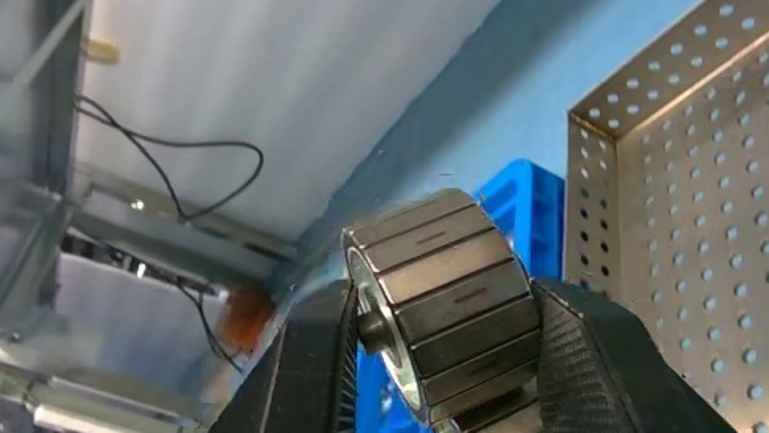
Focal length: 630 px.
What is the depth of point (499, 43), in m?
0.61
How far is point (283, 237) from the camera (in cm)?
107.4
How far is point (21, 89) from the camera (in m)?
0.56
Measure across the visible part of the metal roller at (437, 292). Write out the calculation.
Physical size ≈ 3.4 cm
Edges: (403, 209), (482, 402)
Apparent size = √((482 − 403)² + (402 − 209)²) = 209 px
